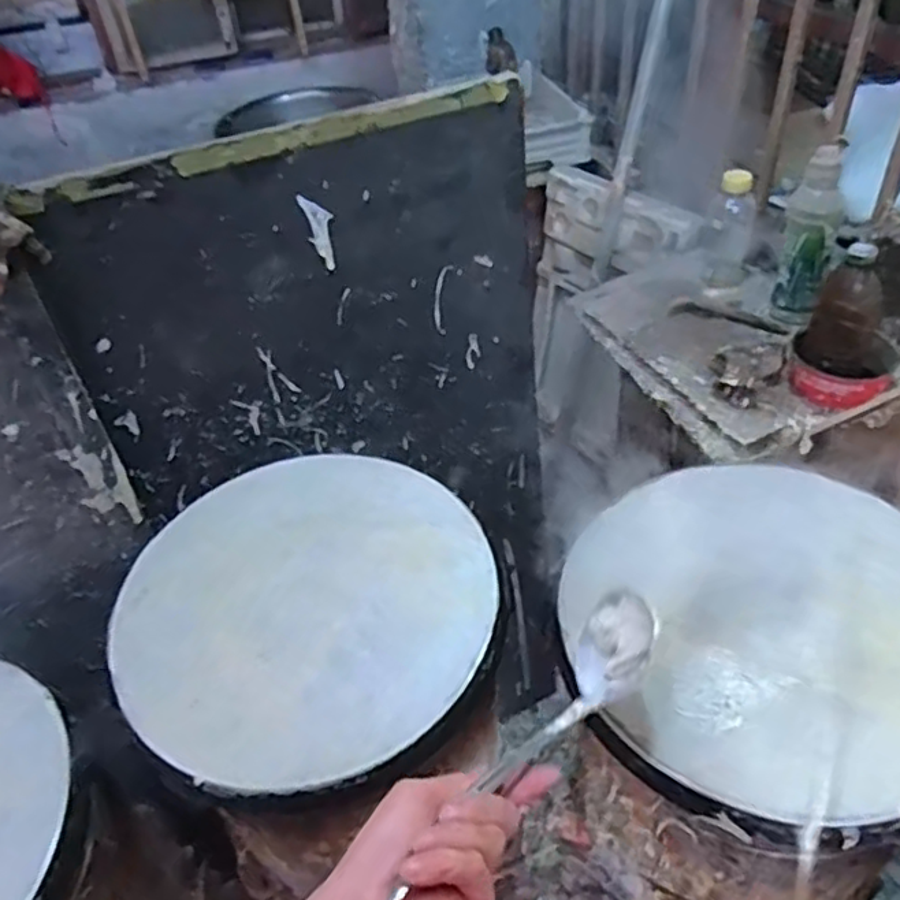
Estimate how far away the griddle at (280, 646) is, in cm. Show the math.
Opposite edges: (108, 626), (497, 626)
Actual size: about 39.7 cm
Size in the image = 497 - 108 = 389 px
Focal length: about 780 px
Depth = focal length * actual size / size in the image = 780 * 39.7 / 389 = 79.6 cm
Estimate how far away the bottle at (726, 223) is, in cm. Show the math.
Opposite edges: (741, 168), (717, 291)
Actual size: about 18.9 cm
Size in the image = sqrt((741 - 717)^2 + (291 - 168)^2) = 125 px
Depth = focal length * actual size / size in the image = 780 * 18.9 / 125 = 117.9 cm
